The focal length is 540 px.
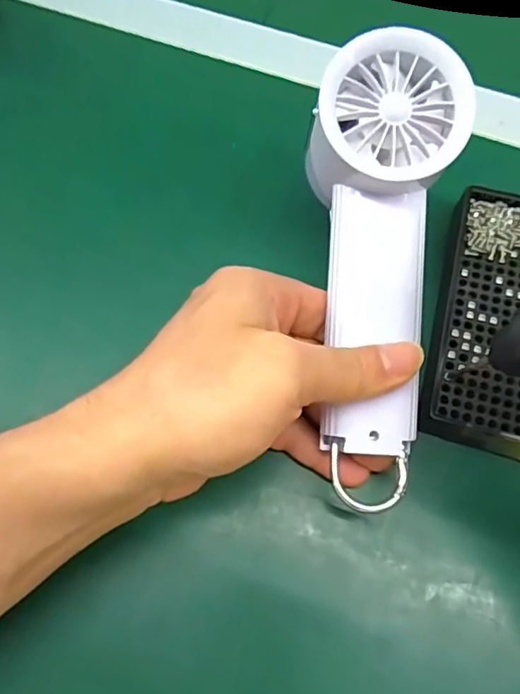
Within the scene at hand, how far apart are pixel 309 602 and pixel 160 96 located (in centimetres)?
30.9

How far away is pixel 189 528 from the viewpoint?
252 millimetres

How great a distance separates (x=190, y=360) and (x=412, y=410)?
0.102m

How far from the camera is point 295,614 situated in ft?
0.799

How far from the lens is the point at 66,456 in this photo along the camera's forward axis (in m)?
0.185

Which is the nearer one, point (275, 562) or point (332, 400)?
point (332, 400)

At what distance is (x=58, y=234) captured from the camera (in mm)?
319

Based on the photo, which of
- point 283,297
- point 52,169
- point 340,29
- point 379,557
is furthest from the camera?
point 340,29

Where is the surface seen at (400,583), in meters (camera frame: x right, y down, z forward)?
(0.063, 0.106, 0.245)

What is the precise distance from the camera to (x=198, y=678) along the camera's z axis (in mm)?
237

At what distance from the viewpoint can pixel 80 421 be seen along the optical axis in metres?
0.193

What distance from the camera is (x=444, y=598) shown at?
0.796 feet

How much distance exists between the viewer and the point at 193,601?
24.6 centimetres

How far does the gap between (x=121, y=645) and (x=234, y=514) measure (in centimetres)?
7.4

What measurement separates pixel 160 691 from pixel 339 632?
3.21 inches

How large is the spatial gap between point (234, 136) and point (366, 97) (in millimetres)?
132

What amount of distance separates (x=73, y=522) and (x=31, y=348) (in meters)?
0.142

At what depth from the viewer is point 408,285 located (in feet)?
0.759

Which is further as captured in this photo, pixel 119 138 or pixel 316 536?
pixel 119 138

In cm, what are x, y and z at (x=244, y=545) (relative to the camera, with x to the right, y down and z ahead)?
(-0.7, 9.2, 25.2)

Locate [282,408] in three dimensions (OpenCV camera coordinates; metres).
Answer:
(0.008, 0.021, 0.185)

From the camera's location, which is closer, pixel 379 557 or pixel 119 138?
pixel 379 557

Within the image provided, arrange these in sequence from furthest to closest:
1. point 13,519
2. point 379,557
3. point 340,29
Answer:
point 340,29 > point 379,557 > point 13,519
